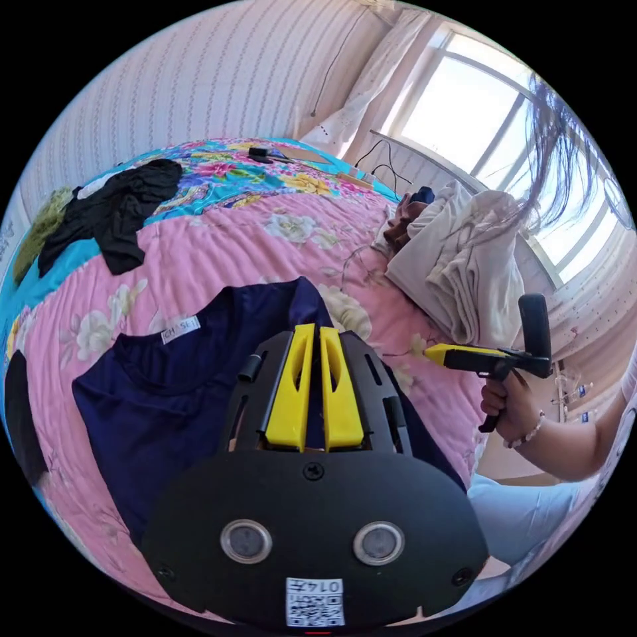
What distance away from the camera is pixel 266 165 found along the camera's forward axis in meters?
0.618

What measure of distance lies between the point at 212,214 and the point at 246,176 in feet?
1.034

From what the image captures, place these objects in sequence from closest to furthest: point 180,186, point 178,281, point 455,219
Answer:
1. point 178,281
2. point 455,219
3. point 180,186

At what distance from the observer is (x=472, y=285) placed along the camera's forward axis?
0.901ft

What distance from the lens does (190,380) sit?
199 millimetres

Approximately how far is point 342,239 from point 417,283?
0.683ft

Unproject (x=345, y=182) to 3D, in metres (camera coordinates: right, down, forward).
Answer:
(0.118, -0.711, 0.775)

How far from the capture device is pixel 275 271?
0.323 m

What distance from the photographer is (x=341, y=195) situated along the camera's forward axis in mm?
649

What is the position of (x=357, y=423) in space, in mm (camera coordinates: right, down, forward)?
(14, 38, 65)

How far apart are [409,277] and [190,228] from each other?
0.494 meters

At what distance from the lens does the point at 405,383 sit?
28.9cm

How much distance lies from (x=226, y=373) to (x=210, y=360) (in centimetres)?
2.9

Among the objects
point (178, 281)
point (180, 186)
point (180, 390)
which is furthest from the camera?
point (180, 186)

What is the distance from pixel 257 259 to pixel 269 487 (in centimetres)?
34.4

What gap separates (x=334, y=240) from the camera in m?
0.419

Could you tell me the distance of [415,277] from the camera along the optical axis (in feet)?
1.206

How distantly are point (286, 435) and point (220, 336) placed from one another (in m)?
0.222

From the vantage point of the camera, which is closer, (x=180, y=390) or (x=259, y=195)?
(x=180, y=390)

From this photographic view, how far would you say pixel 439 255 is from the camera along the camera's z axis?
0.332 m

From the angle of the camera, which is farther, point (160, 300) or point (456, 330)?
point (456, 330)

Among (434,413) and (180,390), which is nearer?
(180,390)

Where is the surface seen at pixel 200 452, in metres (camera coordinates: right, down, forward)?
(-0.143, 0.151, 0.160)
